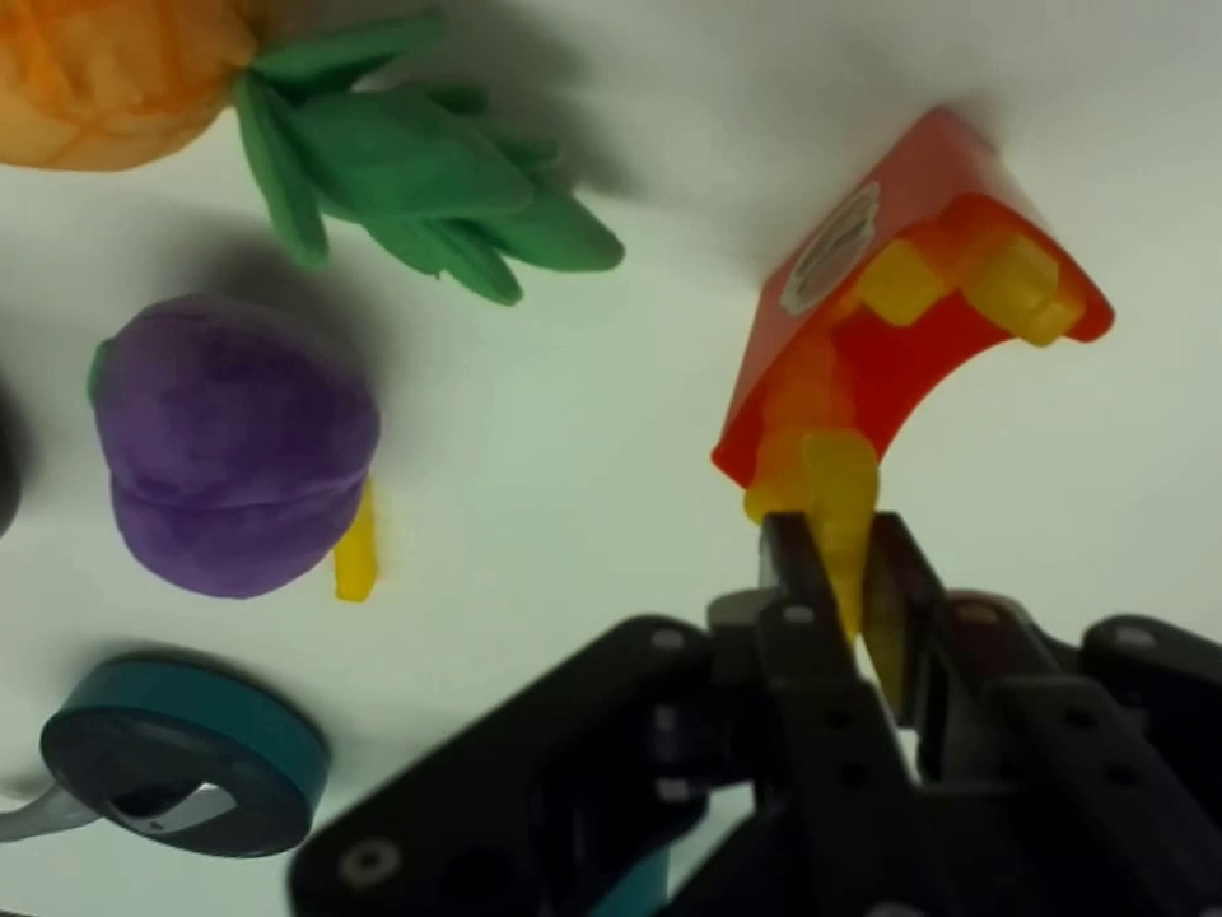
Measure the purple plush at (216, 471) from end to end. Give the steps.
True span ≈ 7.6 cm
Endpoints: (185, 589), (260, 310)
Apparent span = sqrt((260 - 185)^2 + (589 - 310)^2) = 289 px
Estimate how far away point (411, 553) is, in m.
0.316
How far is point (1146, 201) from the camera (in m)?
0.209
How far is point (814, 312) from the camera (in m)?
0.181
